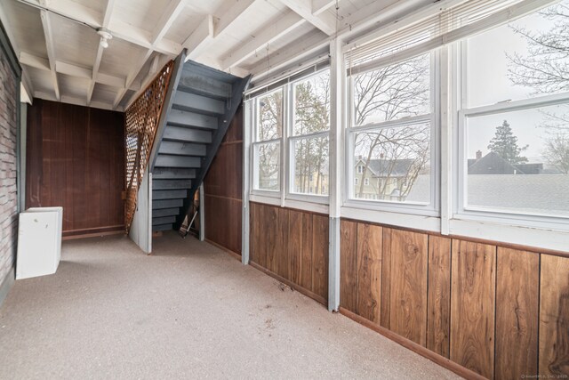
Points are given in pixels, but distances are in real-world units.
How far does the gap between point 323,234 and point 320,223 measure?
0.10 m

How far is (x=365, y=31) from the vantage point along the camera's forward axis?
2082mm

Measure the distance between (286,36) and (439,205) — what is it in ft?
6.81

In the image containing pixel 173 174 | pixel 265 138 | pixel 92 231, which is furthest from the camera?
pixel 92 231

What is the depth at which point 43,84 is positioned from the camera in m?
4.01

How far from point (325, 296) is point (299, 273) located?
0.40m

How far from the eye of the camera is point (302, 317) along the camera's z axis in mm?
2201

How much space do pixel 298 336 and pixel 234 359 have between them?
0.50m

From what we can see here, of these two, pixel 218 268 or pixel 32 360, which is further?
pixel 218 268

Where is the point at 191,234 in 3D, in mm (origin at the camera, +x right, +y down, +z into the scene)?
(-1804, 863, 4930)

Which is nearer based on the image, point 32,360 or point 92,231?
point 32,360

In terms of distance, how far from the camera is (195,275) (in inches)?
121

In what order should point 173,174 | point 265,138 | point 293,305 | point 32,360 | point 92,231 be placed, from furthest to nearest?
point 92,231 > point 173,174 > point 265,138 > point 293,305 > point 32,360

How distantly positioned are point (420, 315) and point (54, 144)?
6047mm

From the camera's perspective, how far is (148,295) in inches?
101

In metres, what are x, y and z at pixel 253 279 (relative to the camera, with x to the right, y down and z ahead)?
(-0.36, 1.05, 2.96)

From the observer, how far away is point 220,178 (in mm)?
4020

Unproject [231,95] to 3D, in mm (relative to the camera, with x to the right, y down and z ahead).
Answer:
(-732, -1304, 3514)

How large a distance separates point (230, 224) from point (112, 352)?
2.24 metres

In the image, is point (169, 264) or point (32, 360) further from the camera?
point (169, 264)

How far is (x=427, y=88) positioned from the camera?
1.80 m

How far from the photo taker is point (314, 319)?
7.15ft

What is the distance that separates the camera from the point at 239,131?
139 inches
